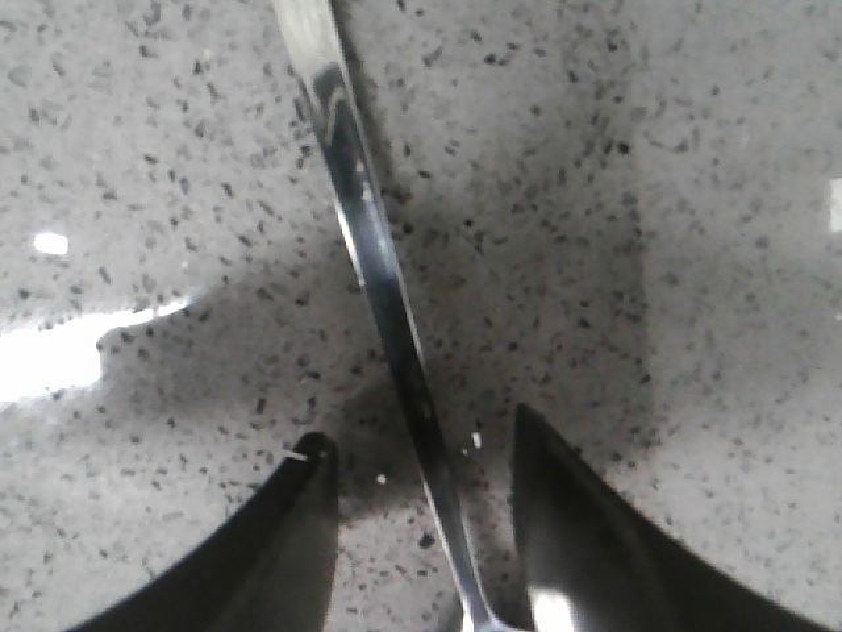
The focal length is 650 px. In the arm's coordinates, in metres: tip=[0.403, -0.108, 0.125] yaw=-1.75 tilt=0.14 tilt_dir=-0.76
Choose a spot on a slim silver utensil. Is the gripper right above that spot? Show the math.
Slim silver utensil: at (308, 25)
Going straight down, the gripper lands at: (427, 447)
Gap right in the picture: about -0.017 m
Gap up in the picture: about 0.077 m
Picture right, in the arm's axes = (cos(yaw), sin(yaw)) = (cos(-1.75), sin(-1.75)) = (-0.178, -0.984)
Picture up, in the arm's axes = (-sin(yaw), cos(yaw)) = (0.984, -0.178)
Move = gap right * picture right + gap up * picture up = -0.017 * (-0.178, -0.984) + 0.077 * (0.984, -0.178) = (0.079, 0.003) m
Target = tip + move = (0.403, -0.108) + (0.079, 0.003) = (0.482, -0.105) m
Distance to move = sqrt(0.079^2 + 0.003^2) = 0.079 m
Lined up (within 0.02 m)? 0.079 >= 0.02, so no
